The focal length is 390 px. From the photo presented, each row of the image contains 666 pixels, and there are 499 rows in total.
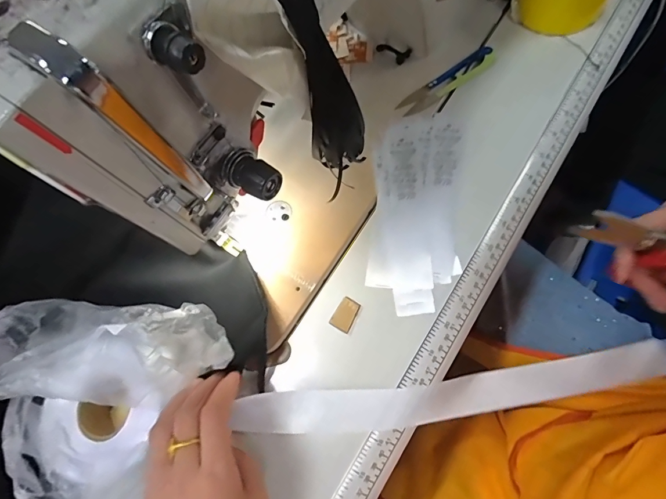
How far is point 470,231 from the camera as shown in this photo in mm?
322

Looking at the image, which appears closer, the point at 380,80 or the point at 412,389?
the point at 412,389

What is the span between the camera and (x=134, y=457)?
0.894 feet

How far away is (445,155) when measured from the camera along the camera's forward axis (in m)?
0.351

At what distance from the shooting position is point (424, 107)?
0.369 meters

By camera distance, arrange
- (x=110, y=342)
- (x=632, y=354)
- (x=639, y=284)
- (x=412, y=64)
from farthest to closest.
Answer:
(x=412, y=64)
(x=632, y=354)
(x=639, y=284)
(x=110, y=342)

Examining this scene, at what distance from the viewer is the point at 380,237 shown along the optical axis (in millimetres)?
338

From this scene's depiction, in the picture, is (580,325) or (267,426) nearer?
(267,426)

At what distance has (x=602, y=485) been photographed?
29.5 cm

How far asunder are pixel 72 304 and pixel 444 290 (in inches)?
11.10

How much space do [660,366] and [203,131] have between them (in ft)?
1.330

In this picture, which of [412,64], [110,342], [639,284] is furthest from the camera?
[412,64]

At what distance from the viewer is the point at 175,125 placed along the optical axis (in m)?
0.196

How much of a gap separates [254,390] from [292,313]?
0.067 m

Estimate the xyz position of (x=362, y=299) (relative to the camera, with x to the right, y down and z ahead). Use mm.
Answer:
(26, 43, 335)

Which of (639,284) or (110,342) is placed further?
(639,284)

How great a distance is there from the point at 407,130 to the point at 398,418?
0.829ft

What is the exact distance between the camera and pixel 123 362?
265 mm

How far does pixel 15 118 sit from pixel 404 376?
268mm

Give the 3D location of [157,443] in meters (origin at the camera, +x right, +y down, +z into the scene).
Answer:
(-0.107, 0.118, 0.244)

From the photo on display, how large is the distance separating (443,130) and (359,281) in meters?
0.163

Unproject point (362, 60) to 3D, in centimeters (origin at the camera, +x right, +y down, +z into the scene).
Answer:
(3.2, -19.8, 40.1)

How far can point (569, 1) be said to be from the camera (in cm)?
38.8
